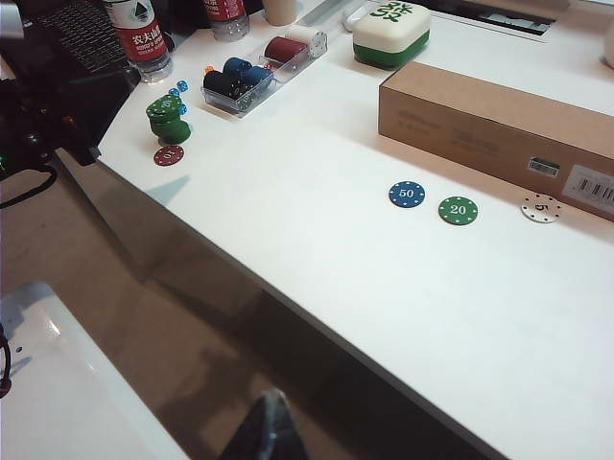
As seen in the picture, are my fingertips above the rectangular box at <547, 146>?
No.

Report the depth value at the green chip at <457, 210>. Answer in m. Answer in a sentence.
From the lens, the green chip at <457, 210> is about 0.452 m away.

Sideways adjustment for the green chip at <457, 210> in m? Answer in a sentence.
Lining my fingers up with the green chip at <457, 210> takes a sideways move of 0.152 m to the right.

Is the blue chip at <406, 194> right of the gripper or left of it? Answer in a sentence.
Relative to the gripper, the blue chip at <406, 194> is on the right.

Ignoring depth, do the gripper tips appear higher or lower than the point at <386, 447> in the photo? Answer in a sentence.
The gripper tips are higher in the photo.

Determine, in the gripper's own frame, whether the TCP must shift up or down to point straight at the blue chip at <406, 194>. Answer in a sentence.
In gripper coordinates, pointing straight at the blue chip at <406, 194> requires the gripper to move down.

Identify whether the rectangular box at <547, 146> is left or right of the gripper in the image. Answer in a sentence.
Aligning the TCP with the rectangular box at <547, 146> requires a shift to the right.

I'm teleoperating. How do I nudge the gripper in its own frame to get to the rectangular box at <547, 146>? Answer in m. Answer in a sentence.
In the tool frame, the offset from the fingertips to the rectangular box at <547, 146> is 0.225 m to the right, 0.069 m down and 0.339 m forward.

